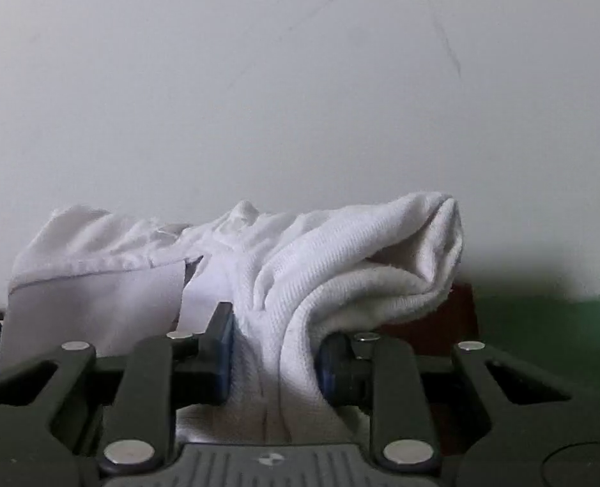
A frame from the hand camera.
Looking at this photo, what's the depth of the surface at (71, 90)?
15.6 inches, roughly.

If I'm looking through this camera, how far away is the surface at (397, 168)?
I'd estimate 14.0 inches.

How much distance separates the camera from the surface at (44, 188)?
Approximately 19.7 inches.

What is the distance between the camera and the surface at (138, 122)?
Depth: 15.7 inches.

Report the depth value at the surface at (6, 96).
16.8 inches.

